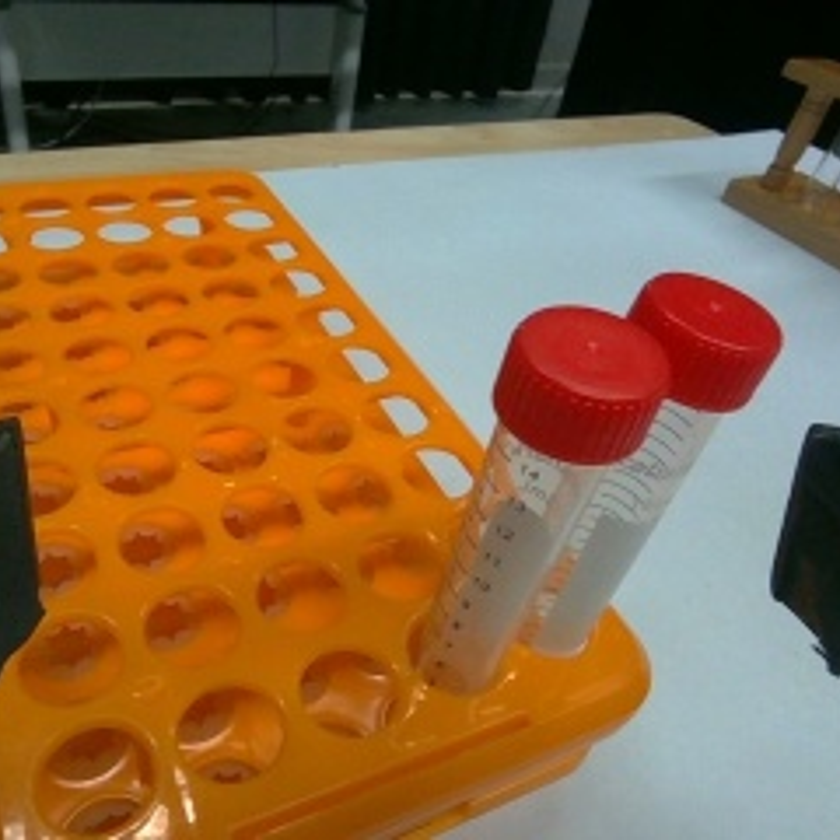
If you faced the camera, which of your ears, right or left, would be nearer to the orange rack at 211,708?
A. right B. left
A. right
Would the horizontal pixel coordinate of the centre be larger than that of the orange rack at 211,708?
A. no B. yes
B. yes
